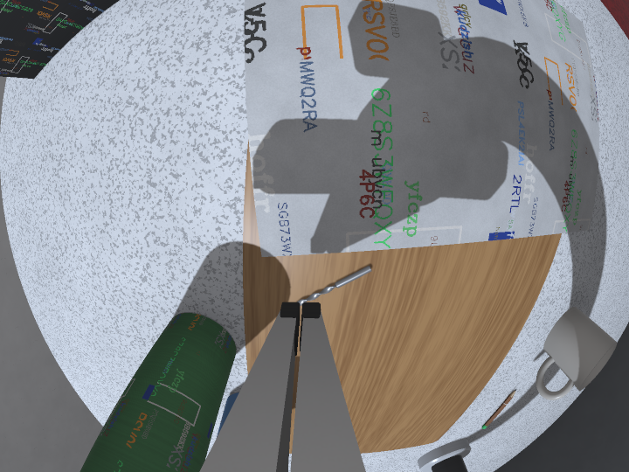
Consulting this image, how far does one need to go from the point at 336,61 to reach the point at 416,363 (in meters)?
0.21

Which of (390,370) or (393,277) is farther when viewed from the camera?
(390,370)

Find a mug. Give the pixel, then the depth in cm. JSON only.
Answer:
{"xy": [565, 347], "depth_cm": 14.8}

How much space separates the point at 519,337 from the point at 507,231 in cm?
13.1

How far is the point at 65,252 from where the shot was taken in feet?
0.44

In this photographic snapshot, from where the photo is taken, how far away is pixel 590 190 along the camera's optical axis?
12.4cm

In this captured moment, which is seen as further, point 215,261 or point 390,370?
point 390,370

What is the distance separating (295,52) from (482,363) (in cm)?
28.2

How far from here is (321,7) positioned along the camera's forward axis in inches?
3.62

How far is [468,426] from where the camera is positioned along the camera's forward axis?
0.23 meters

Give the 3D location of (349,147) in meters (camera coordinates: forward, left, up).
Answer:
(0.118, -0.017, 0.044)

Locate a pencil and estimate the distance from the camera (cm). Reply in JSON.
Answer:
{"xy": [499, 409], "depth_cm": 21.8}

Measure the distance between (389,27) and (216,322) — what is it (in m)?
0.20

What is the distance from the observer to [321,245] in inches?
5.32

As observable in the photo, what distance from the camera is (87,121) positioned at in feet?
0.34

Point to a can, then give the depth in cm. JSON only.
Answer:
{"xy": [169, 402], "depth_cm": 8.3}

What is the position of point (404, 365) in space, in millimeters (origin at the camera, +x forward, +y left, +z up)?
(171, -71, -102)

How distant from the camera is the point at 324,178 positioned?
0.12 metres

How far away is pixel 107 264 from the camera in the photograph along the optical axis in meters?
0.14

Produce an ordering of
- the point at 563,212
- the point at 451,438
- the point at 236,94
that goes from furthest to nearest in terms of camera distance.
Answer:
1. the point at 451,438
2. the point at 563,212
3. the point at 236,94
